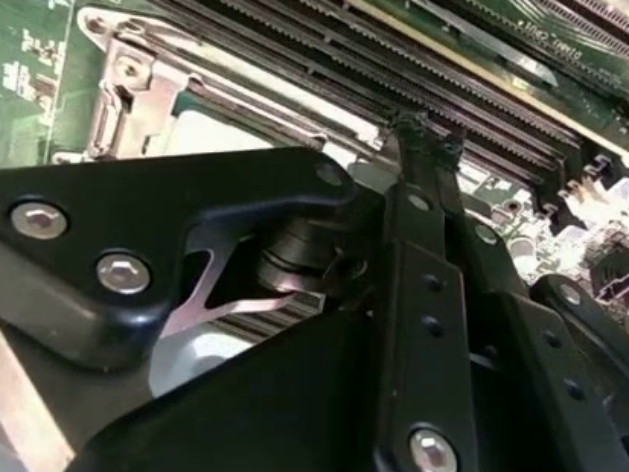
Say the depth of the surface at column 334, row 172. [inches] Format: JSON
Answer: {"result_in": 4.5}
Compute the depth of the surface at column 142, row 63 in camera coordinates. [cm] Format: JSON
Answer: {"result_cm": 15.6}
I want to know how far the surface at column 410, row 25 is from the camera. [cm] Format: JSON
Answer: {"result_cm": 10.8}
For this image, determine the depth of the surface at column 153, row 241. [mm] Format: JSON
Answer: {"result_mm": 80}
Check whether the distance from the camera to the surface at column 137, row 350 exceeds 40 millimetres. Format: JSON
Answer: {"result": true}
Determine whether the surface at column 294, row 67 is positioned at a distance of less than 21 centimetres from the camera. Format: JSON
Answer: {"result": true}
